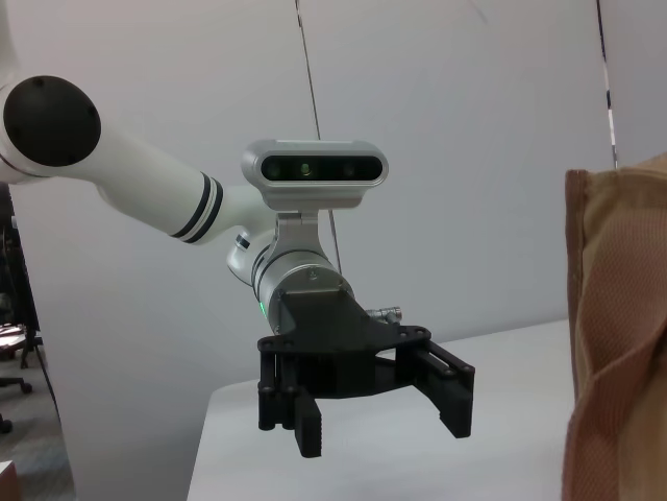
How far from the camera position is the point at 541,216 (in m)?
0.88

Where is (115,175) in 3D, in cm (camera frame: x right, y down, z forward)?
(-15.9, -5.4, 44.8)

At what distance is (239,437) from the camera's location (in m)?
0.63

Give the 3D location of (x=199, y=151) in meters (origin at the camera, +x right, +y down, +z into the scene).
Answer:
(-0.177, -0.126, 0.795)

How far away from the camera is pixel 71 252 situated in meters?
0.79

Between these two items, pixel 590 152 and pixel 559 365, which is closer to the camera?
pixel 559 365

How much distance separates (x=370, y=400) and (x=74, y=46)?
538 millimetres

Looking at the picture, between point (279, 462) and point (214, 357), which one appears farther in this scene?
point (214, 357)

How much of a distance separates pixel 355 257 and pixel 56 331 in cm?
39.0

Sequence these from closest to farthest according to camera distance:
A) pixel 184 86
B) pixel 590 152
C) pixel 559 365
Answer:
pixel 559 365 < pixel 184 86 < pixel 590 152

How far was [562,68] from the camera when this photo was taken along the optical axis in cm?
85.9

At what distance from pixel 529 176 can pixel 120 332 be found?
0.58 m

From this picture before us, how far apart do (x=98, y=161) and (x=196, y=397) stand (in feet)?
1.54

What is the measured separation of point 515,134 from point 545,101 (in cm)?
6.0

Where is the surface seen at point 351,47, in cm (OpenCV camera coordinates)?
(1.4, -26.1, 80.9)

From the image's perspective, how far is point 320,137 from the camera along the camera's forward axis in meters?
0.81

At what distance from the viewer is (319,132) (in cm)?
81.3

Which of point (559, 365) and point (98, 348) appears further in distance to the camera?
point (98, 348)

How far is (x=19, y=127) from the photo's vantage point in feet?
1.29

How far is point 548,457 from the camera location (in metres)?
0.50

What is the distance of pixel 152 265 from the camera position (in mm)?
807

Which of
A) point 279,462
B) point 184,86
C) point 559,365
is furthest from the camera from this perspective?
point 184,86

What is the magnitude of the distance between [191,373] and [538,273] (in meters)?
0.49
